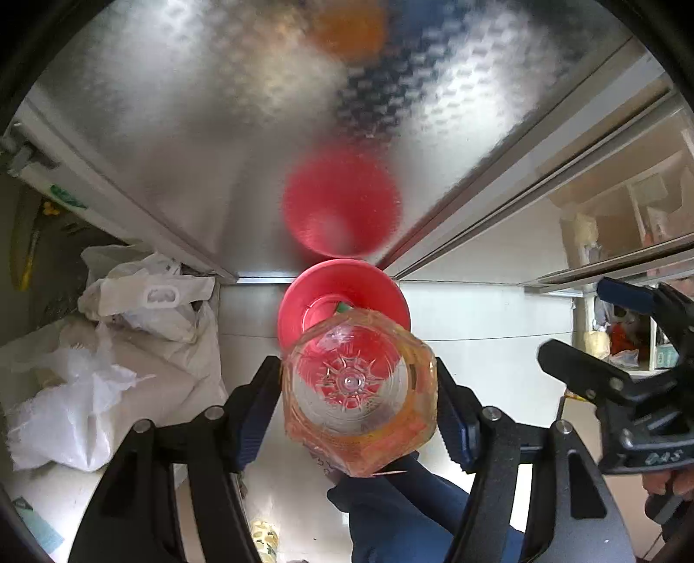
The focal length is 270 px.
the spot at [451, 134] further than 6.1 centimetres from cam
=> yes
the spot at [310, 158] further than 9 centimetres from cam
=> yes
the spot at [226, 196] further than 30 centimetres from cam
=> no
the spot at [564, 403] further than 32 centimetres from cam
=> yes
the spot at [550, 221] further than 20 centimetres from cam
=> yes
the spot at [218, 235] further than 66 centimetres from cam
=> no
